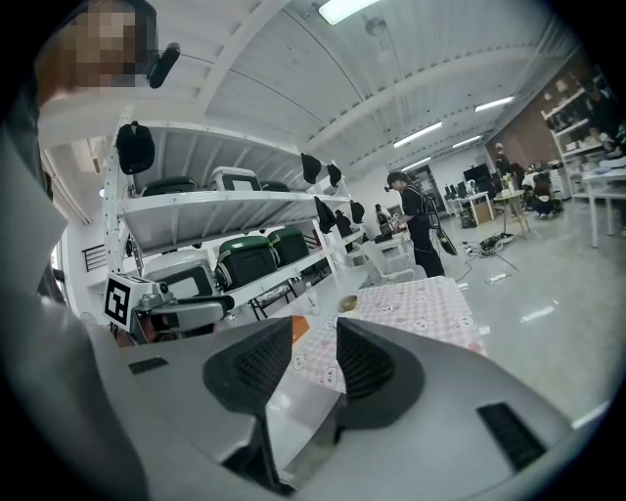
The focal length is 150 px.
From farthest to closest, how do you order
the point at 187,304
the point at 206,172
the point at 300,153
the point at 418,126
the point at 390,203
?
1. the point at 390,203
2. the point at 418,126
3. the point at 300,153
4. the point at 206,172
5. the point at 187,304

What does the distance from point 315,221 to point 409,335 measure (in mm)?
2116

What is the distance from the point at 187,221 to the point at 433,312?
4.072 ft

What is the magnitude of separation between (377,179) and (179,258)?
568.0cm

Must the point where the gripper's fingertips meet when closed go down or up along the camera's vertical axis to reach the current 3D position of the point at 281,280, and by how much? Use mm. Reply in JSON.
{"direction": "down", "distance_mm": 104}

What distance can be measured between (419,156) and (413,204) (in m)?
4.771

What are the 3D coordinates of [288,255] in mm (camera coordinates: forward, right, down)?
(946, -168, 59)

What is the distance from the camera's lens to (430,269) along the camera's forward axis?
1.484 meters

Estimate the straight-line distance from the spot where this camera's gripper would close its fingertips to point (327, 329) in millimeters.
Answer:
720

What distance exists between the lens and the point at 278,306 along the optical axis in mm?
1826

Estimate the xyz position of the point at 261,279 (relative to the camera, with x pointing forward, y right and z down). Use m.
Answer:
(0.628, -0.233, 0.145)

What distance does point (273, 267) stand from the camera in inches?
31.81

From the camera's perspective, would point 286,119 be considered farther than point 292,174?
Yes

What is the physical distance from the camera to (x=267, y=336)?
0.257ft

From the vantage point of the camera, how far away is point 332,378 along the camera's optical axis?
0.411 metres

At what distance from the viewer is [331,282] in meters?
1.626

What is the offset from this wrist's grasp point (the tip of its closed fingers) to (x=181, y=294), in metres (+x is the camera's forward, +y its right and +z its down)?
(0.351, -0.523, 0.137)

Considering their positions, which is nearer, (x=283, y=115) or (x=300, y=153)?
(x=300, y=153)

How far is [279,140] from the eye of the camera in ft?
6.629

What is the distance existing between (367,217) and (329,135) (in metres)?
3.579

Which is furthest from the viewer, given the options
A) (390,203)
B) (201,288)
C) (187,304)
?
(390,203)

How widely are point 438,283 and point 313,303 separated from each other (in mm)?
742

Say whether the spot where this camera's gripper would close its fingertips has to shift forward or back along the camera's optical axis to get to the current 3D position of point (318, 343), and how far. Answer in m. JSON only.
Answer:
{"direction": "forward", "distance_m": 0.509}

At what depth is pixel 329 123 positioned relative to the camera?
2132 millimetres

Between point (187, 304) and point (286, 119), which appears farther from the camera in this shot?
point (286, 119)

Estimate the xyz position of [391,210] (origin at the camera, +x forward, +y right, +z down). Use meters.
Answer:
(4.745, 2.733, -1.262)

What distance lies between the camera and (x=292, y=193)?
92.0 centimetres
